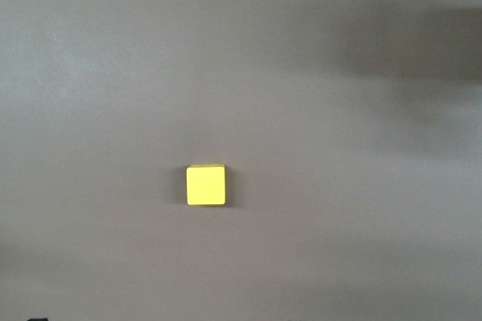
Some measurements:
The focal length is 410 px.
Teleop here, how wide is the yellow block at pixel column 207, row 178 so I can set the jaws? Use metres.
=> 0.049
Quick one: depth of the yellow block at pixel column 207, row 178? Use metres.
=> 0.531
